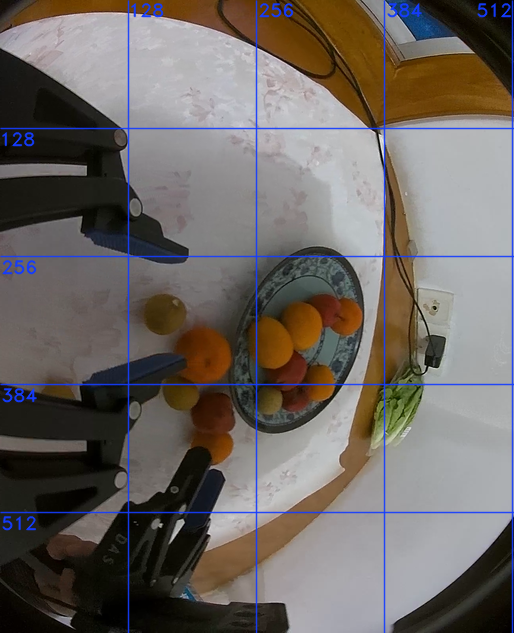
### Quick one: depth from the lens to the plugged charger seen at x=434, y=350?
Approximately 402 millimeters.

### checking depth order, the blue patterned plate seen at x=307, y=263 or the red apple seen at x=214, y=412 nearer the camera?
The red apple.

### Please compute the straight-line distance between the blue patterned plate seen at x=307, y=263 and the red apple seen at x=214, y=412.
Approximately 138 millimeters.

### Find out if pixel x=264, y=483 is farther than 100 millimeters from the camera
Yes.

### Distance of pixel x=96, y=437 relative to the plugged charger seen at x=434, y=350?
Approximately 577 millimeters.

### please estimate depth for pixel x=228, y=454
Approximately 167 millimeters.

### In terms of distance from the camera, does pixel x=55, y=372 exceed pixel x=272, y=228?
No.

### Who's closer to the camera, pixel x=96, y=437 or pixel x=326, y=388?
Pixel x=96, y=437.

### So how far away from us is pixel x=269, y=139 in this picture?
Approximately 162 millimeters.

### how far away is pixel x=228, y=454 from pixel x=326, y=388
Approximately 107 millimeters.

